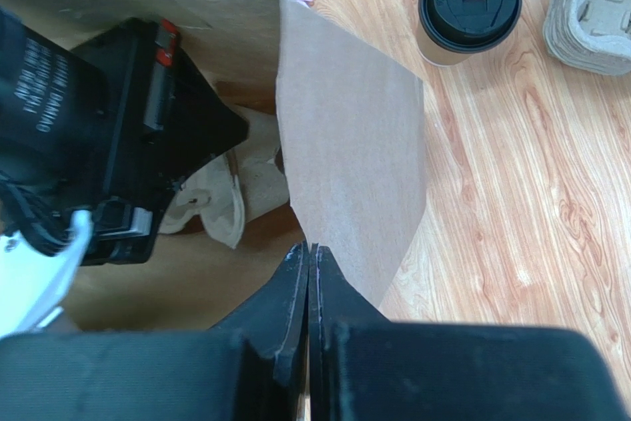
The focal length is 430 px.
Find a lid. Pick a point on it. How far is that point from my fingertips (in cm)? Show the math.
Where the fingertips would meet: at (306, 252), depth ≈ 14.9 cm
Lid: at (469, 3), depth ≈ 37.6 cm
Forward = object depth − fingertip depth = 37.6 − 14.9 = 22.7 cm
Right of the fingertips ≈ 14.3 cm
Down from the fingertips ≈ -19.3 cm
Distance = √(forward² + right² + down²) = √(22.7² + 14.3² + (-19.3)²) = 33.0 cm
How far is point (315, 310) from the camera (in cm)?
8.9
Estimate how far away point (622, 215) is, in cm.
46.9
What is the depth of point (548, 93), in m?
0.47
